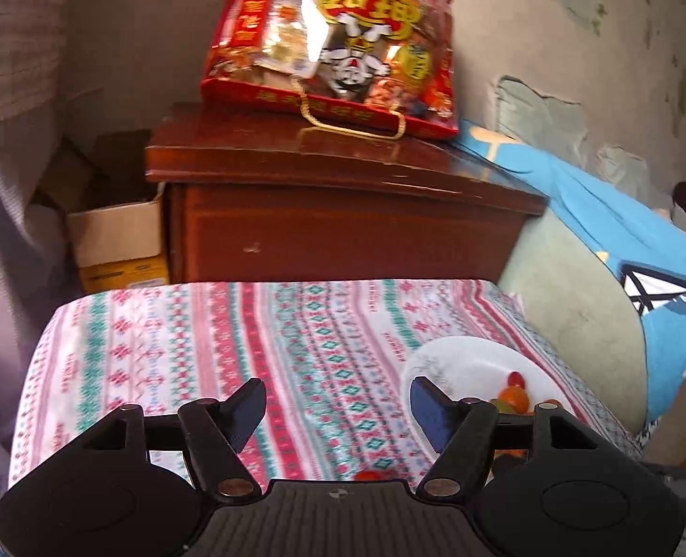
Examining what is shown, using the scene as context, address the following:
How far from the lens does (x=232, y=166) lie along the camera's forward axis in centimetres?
25.6

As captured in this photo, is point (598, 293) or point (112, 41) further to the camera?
point (112, 41)

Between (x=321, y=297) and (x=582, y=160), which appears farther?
(x=582, y=160)

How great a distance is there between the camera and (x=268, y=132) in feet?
1.093

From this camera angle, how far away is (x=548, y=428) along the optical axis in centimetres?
7.4

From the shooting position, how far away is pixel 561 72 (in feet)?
2.438

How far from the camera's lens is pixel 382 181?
316 mm

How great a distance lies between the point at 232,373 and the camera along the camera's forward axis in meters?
0.278

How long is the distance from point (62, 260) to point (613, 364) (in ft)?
2.343

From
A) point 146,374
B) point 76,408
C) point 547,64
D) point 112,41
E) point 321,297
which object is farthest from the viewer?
point 547,64

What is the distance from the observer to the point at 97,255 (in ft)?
1.200

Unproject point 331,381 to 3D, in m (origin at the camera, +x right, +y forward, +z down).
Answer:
(-0.010, 0.295, 0.089)

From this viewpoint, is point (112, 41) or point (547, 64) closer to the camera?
point (112, 41)

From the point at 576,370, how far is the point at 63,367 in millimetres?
592

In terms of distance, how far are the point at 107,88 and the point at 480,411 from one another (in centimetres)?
72.2

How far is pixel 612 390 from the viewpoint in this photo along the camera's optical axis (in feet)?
1.114

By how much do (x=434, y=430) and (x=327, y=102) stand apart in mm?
466

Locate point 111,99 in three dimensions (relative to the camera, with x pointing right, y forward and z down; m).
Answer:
(-0.426, 0.484, -0.340)

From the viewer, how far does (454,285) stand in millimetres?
451

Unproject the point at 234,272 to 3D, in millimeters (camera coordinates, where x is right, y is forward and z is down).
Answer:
(-104, 328, -7)

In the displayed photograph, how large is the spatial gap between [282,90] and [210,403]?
44.5 centimetres

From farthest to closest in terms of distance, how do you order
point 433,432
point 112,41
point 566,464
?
point 112,41 → point 433,432 → point 566,464

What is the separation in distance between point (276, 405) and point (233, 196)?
0.177 metres
